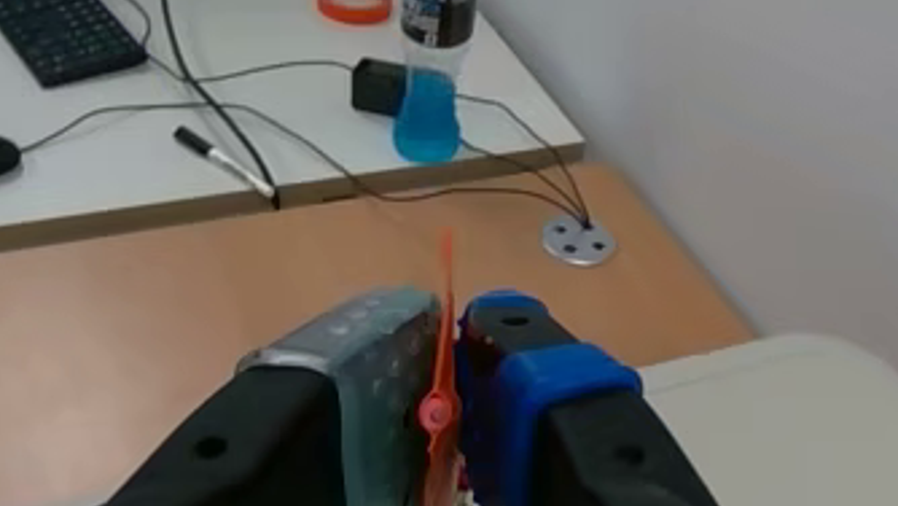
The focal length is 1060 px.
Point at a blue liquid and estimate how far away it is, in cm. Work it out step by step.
Location: (426, 130)
Opposite edges: (426, 71), (426, 162)
Size in pixels = 162 - 71 = 91 px
Real size ~ 9.2 cm
Distance = focal length * real size / size in pixels = 1060 * 9.2 / 91 = 107.2 cm
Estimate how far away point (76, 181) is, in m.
0.967
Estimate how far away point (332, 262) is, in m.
0.959
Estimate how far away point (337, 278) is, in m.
0.945
